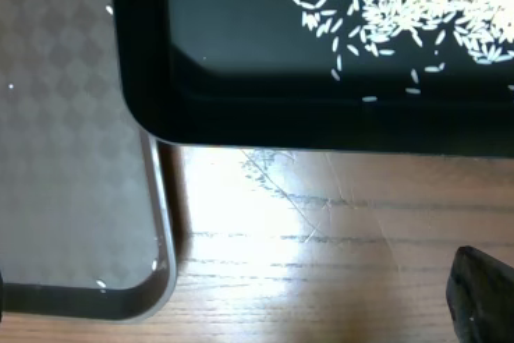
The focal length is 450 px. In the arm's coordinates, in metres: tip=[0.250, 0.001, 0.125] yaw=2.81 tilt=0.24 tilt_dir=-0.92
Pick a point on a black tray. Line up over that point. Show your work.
Black tray: pixel (227, 82)
Where the gripper would land: (269, 125)
Offset right in the image ≈ -0.023 m
Offset up in the image ≈ 0.014 m
Image right, in the arm's axes = (cos(yaw), sin(yaw)) = (cos(2.81), sin(2.81)) = (-0.946, 0.326)
Image up, in the arm's axes = (-sin(yaw), cos(yaw)) = (-0.326, -0.946)
Move = offset right × image right + offset up × image up = -0.023 × (-0.946, 0.326) + 0.014 × (-0.326, -0.946) = (0.017, -0.021) m
New position = tip + move = (0.250, 0.001) + (0.017, -0.021) = (0.267, -0.020) m
Length of the move = √(0.017² + (-0.021)²) = 0.027 m
Lined up to begin with (within 0.02 m)? 0.027 ≥ 0.02, so no
